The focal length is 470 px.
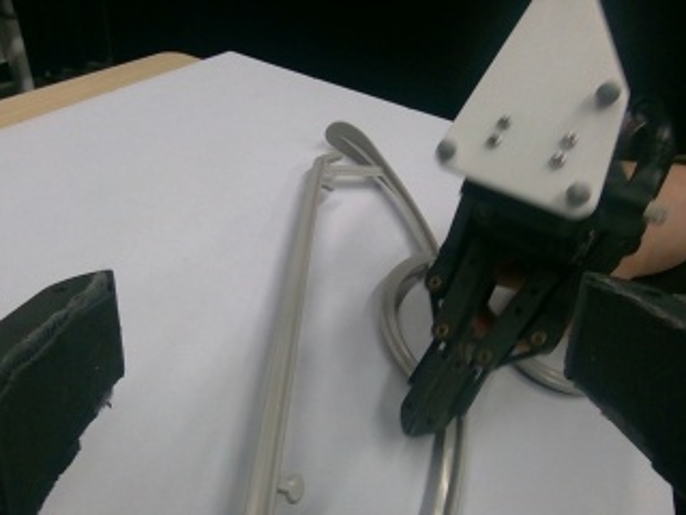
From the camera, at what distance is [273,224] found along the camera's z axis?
13.02 inches

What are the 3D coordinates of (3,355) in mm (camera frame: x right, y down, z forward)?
(-45, 13, 57)

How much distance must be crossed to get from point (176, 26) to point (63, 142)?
38.85 inches

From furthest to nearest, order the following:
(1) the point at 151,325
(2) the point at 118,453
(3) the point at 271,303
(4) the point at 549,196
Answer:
(3) the point at 271,303 → (1) the point at 151,325 → (2) the point at 118,453 → (4) the point at 549,196

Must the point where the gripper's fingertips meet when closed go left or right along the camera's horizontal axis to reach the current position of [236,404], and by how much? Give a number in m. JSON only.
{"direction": "left", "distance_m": 0.050}

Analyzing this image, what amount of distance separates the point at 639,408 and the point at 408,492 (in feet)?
0.486

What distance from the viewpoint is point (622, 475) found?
0.232 meters

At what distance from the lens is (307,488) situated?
19.6 centimetres

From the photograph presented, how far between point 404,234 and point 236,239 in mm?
123

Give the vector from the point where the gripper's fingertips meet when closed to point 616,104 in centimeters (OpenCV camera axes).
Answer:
(8.1, -5.3, 3.1)

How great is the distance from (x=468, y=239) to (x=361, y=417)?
9.9 centimetres

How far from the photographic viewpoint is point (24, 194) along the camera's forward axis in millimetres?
305

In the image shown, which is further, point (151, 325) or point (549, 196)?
point (151, 325)

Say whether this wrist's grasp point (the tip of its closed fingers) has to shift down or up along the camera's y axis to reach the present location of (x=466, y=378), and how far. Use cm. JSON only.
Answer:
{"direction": "down", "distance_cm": 4.4}

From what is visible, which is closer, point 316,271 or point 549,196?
point 549,196

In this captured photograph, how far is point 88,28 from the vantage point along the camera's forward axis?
1.979m

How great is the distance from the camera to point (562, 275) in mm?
194

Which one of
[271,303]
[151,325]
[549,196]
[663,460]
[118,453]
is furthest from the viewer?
[271,303]

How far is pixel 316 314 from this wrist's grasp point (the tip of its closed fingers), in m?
0.162

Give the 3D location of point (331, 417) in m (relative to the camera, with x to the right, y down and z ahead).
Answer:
(-0.006, 0.077, 0.224)

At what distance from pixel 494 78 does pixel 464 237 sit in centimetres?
7.1

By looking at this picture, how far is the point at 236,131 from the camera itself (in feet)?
1.398

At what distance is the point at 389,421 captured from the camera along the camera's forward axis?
0.229 m

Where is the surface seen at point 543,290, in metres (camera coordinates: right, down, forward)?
(0.080, 0.013, 0.193)

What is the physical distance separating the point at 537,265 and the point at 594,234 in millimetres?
23

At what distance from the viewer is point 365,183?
1.297 feet

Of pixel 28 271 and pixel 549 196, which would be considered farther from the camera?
pixel 28 271
